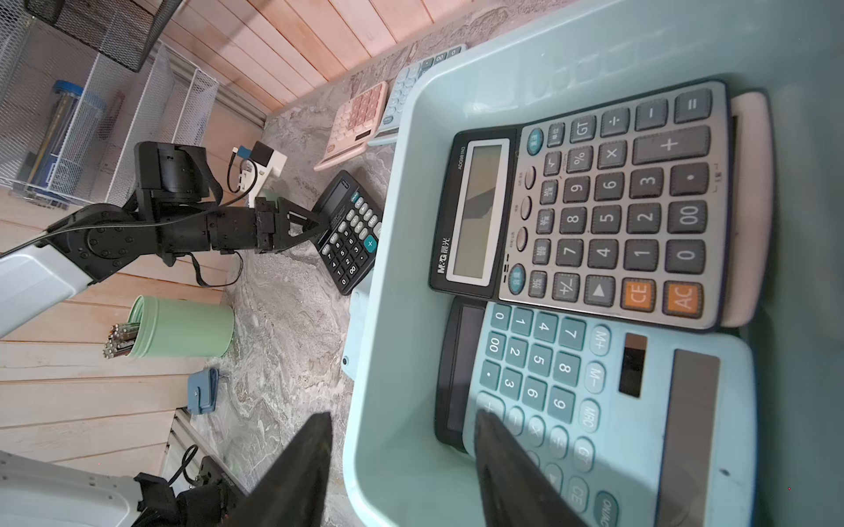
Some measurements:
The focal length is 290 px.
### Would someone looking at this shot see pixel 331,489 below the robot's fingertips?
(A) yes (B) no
A

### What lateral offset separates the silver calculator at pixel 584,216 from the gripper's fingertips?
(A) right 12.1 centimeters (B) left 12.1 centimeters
A

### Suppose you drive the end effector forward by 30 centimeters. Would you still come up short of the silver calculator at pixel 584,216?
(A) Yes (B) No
B

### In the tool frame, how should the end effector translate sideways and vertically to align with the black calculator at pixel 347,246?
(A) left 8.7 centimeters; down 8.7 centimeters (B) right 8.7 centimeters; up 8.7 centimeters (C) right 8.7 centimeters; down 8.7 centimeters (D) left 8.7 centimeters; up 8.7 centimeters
A

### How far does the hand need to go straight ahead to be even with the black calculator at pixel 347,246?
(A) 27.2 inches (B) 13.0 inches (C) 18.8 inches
B

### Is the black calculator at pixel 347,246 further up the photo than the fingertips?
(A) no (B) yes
B

